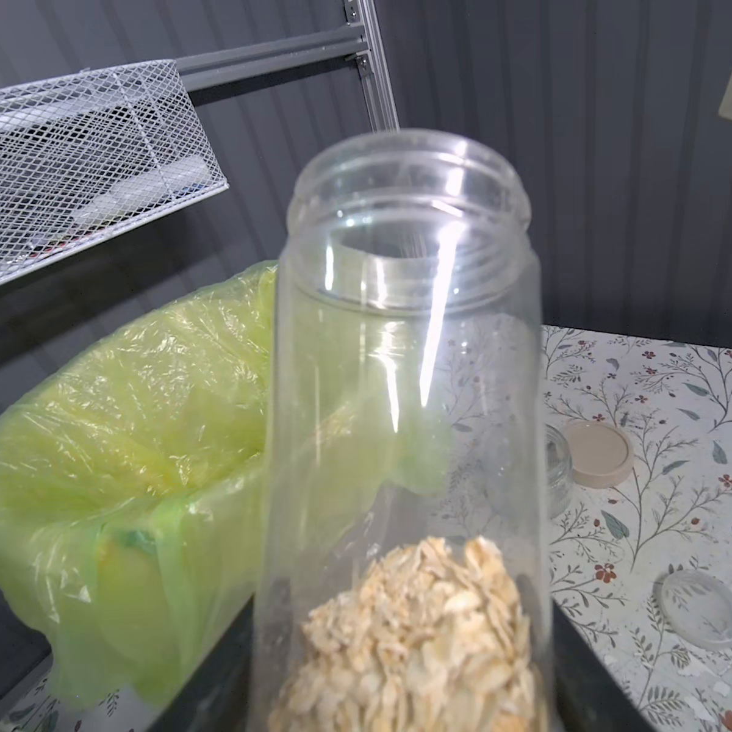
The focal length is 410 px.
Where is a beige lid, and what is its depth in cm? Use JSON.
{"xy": [598, 443], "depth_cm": 47.7}
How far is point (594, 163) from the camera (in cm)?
57.4
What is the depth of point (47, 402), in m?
0.28
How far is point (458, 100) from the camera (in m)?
0.64
